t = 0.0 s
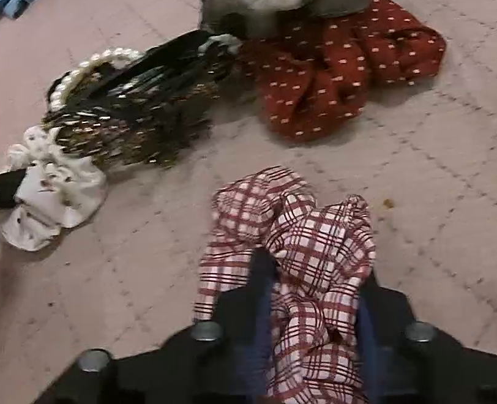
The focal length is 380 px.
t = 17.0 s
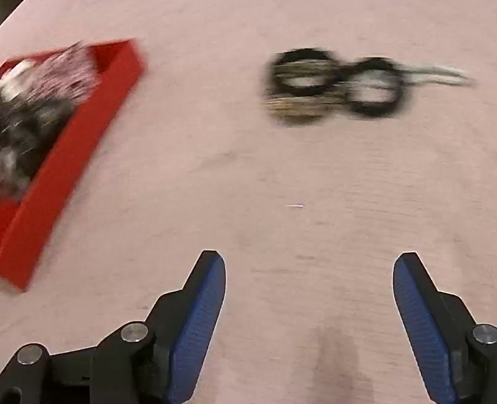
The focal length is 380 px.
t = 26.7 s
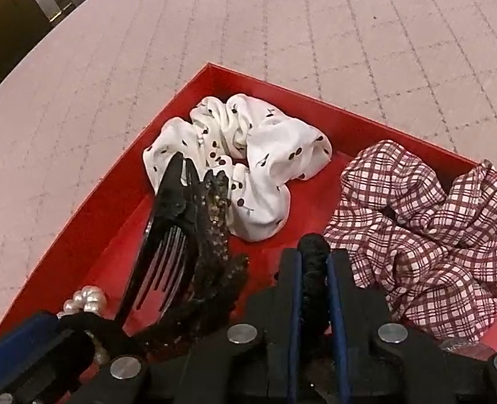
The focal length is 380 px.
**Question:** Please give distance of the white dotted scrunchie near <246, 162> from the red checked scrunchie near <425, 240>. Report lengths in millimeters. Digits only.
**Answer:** 90

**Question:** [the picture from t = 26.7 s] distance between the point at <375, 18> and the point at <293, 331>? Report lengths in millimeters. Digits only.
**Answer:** 246

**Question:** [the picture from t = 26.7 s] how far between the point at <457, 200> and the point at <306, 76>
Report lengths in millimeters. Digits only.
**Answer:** 141

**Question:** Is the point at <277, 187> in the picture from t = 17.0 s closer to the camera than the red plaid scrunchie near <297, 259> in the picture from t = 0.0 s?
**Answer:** No.

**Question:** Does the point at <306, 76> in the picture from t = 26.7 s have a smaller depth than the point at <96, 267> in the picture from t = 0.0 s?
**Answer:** No.

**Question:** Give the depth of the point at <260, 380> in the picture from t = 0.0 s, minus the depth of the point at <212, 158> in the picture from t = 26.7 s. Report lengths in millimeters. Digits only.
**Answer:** -102

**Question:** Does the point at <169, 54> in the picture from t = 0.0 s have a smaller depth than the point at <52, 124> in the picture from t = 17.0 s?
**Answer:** Yes.

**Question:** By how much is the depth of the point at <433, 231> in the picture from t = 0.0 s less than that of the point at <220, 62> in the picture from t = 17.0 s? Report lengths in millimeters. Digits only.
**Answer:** 192

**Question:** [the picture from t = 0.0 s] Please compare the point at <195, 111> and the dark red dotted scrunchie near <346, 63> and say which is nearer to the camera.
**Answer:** dark red dotted scrunchie near <346, 63>

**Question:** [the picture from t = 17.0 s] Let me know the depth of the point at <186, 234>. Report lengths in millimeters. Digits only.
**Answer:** 232

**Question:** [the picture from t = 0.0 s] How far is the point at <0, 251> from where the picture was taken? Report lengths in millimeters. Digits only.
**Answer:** 195

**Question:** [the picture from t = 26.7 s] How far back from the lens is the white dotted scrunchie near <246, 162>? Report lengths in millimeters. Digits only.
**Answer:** 179

